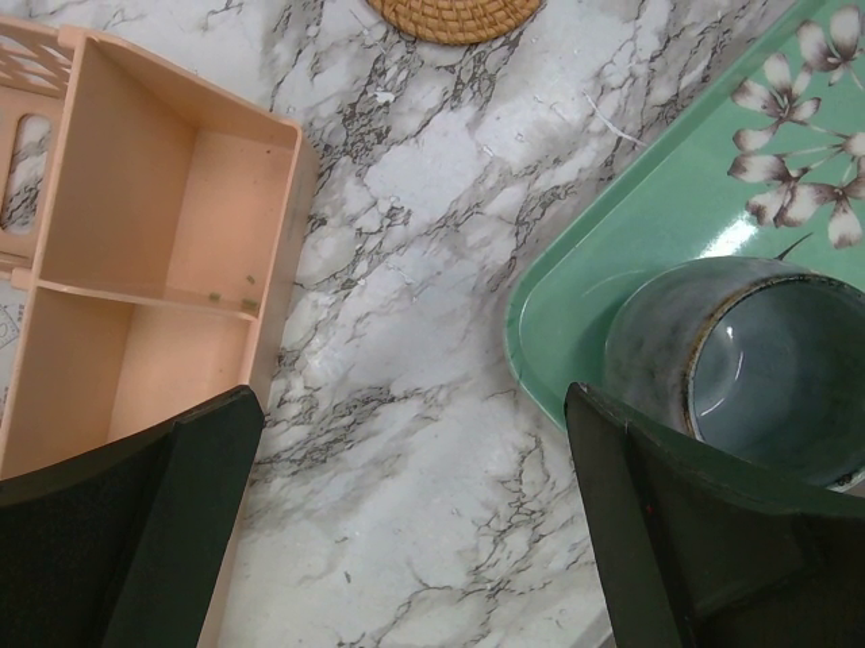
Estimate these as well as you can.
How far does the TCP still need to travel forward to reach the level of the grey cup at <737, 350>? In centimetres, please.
approximately 7.4 cm
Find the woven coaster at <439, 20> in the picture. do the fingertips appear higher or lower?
lower
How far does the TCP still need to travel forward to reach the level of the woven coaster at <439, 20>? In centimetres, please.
approximately 19.6 cm
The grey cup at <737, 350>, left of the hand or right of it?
right
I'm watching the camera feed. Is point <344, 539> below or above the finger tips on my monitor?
below
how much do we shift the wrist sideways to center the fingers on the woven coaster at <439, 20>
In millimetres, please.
10 mm right
